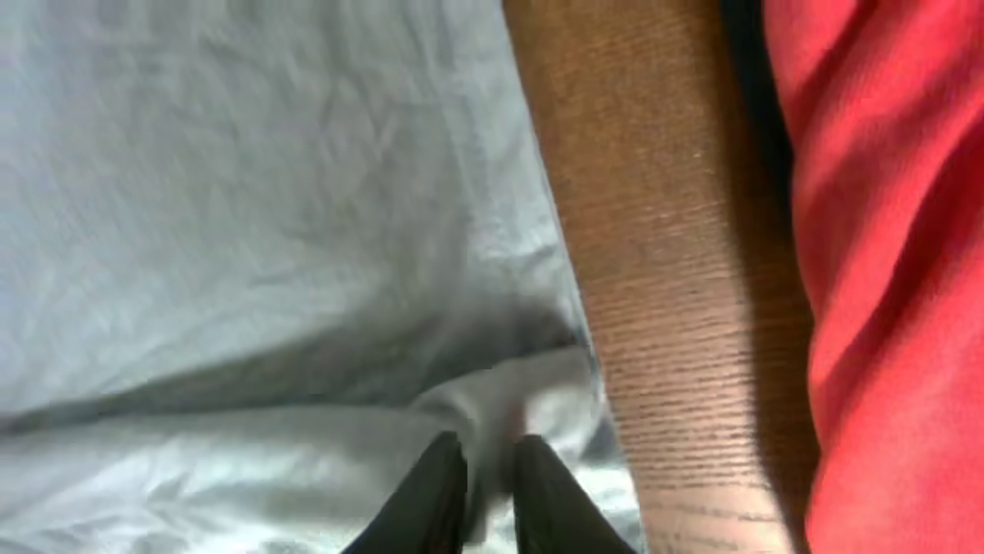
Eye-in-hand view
### The gripper should point straight at the grey garment seen at 285,256. How far must it move in each in-plane direction?
Move 6cm to the left and 2cm up to align with the grey garment seen at 285,256.

### Find how much the red garment seen at 877,60 is above or below the end effector axis, per the wrist camera.
Around 7cm up, I think.

### Checking alignment with the red garment seen at 877,60: does the arm go left or right?
Right, judging by the image.

### Is the red garment seen at 877,60 still farther away than 3cm along the line the tool tip is pointing?
No.

### Quick check: fingertips to the grey garment seen at 285,256, along the approach axis, how far?
6cm or so.

